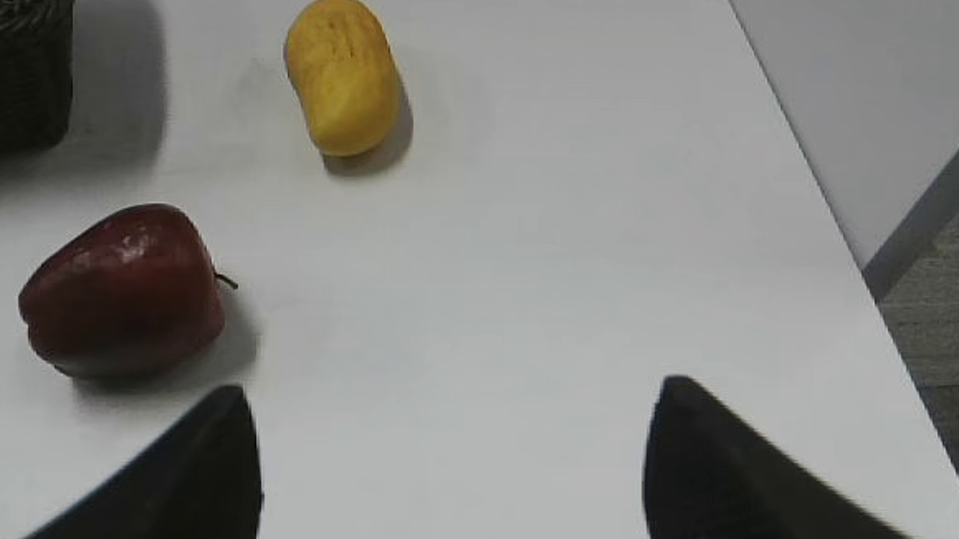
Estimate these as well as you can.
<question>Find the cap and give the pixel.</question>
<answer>not in the image</answer>
<question>Locate the red apple and estimate the distance from the camera (cm).</question>
<answer>column 118, row 291, 35 cm</answer>
<question>How wide is the mango seen at column 344, row 73 where the fingers would close on it? Use cm. A rough figure will do.</question>
<answer>about 6 cm</answer>
